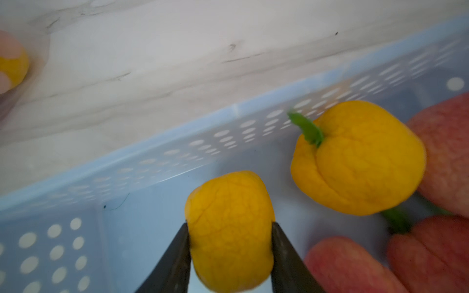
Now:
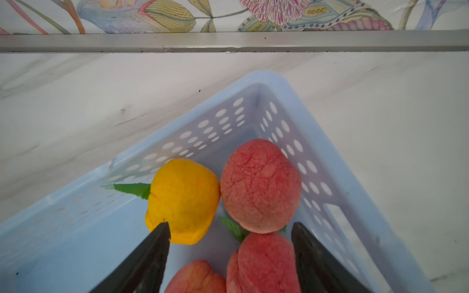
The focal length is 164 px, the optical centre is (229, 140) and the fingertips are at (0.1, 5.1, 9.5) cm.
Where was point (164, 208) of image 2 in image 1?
[377, 155]
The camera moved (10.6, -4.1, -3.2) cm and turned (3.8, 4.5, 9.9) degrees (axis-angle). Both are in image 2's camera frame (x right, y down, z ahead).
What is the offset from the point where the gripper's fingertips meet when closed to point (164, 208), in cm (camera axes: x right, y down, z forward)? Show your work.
Same point in image 1: (377, 155)
Lens distortion: small
Corrected for the turn = (377, 155) rotated by (-3.8, -4.5, -9.9) degrees = (357, 142)
Disparity in x = 357 - 164 = 193 px
Pixels from centre = 357 - 229 = 128 px
Depth = (focal length * move right - pixels from centre * move ahead) / disparity = (164 * 10.6 - 128 * (-3.2)) / 193 = (1738.4 - (-409.6)) / 193 = 2148 / 193 = 11.1 cm
Right of the camera: about -4.4 cm
Down from the camera: about 4.3 cm
Offset = (right, down, depth) - fingertips = (-4.4, 4.3, 11.1) - (0.1, 5.1, 9.5) = (-4.5, -0.8, 1.6) cm
If I closed now, would that point be between the fingertips? no
